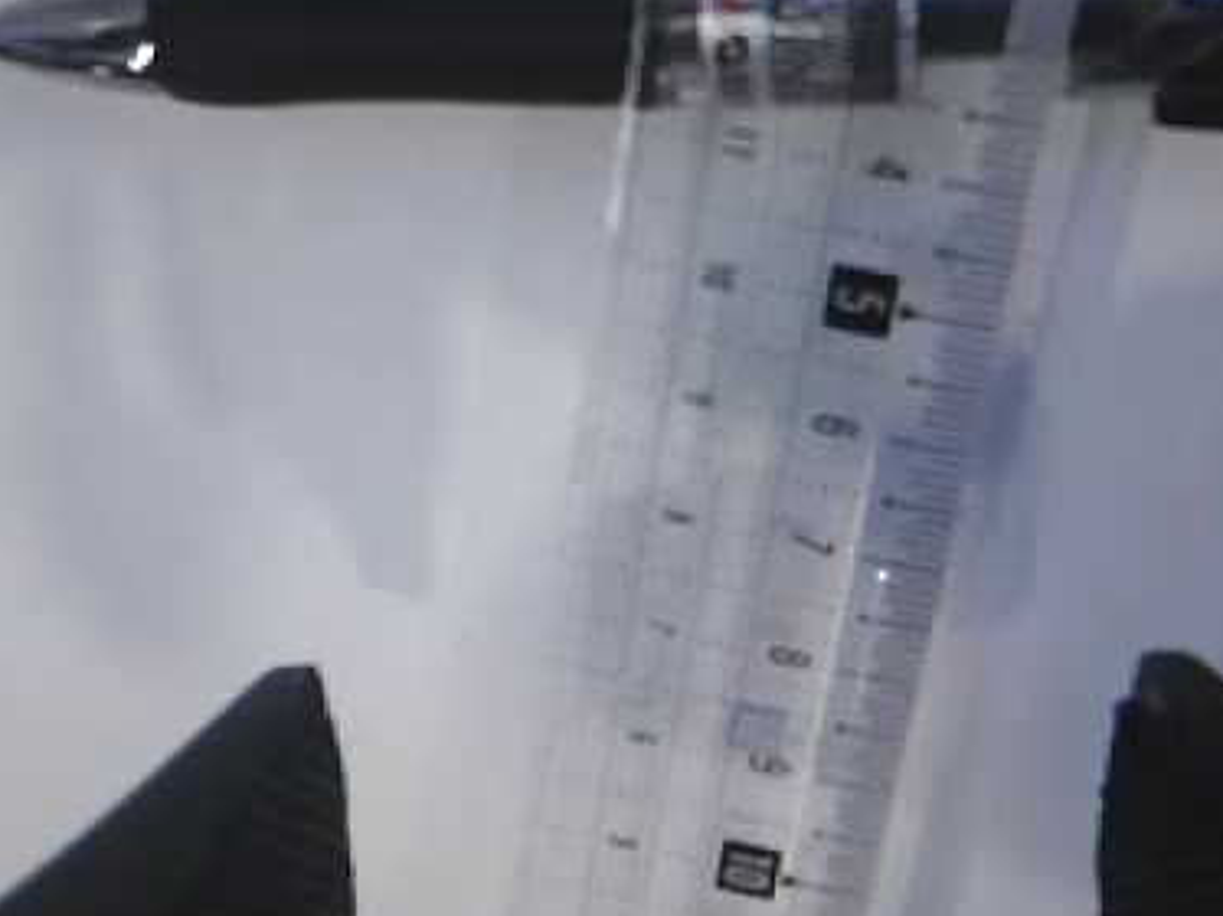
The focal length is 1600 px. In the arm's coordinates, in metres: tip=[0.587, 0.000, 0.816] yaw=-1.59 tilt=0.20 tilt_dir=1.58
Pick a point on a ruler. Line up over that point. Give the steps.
Ruler: pixel (822, 266)
Spot straight below the gripper: (742, 606)
Error right in the picture ≈ 0.005 m
Error up in the picture ≈ 0.029 m
Picture right, in the arm's axes = (cos(yaw), sin(yaw)) = (cos(-1.59), sin(-1.59)) = (-0.019, -1.000)
Picture up, in the arm's axes = (-sin(yaw), cos(yaw)) = (1.000, -0.019)
Move = error right · picture right + error up · picture up = 0.005 · (-0.019, -1.000) + 0.029 · (1.000, -0.019) = (0.029, -0.006) m
New position = tip + move = (0.587, 0.000) + (0.029, -0.006) = (0.616, -0.006) m
Distance to move = √(0.029² + (-0.006)²) = 0.030 m
Lined up before moving (within 0.02 m)? 0.030 ≥ 0.02, so no
